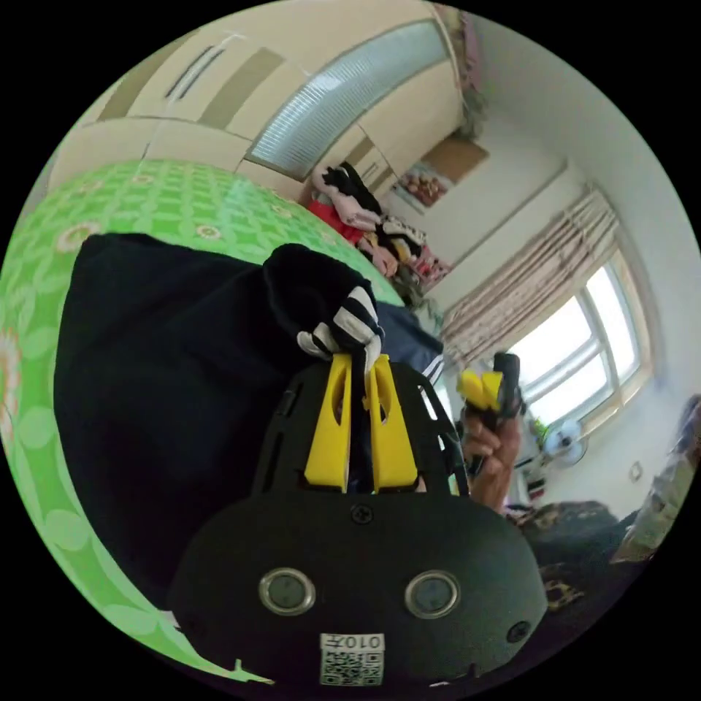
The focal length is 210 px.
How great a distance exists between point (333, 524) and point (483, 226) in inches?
118.07

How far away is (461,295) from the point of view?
2.243 metres

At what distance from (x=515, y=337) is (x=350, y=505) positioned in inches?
113.07

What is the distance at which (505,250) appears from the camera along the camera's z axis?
183.7 cm

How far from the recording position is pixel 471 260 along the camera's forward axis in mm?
2098

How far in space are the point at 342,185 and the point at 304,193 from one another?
376mm

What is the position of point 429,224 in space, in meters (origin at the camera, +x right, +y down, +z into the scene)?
(1.019, -1.739, 2.250)

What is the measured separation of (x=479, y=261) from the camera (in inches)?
80.60

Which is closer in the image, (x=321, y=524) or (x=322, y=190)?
(x=321, y=524)

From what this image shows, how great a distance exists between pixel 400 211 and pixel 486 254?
1272 millimetres

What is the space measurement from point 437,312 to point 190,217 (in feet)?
8.055

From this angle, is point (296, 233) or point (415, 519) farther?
point (296, 233)

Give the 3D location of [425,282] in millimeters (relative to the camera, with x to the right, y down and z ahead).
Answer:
(925, -937, 2397)

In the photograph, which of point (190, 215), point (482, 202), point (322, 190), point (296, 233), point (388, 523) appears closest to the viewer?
point (388, 523)

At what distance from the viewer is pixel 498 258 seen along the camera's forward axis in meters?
1.909

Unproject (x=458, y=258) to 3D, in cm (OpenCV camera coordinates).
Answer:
(134.8, -123.9, 220.9)

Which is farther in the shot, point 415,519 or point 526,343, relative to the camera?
point 526,343

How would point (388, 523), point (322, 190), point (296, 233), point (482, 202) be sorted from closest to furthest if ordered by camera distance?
point (388, 523) → point (296, 233) → point (322, 190) → point (482, 202)

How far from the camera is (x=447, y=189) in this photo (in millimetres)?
1966

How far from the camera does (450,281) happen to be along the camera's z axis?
2.288 metres

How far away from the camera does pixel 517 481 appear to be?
7.815ft

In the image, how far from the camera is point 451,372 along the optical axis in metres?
2.524

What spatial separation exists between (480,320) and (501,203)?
1.600m
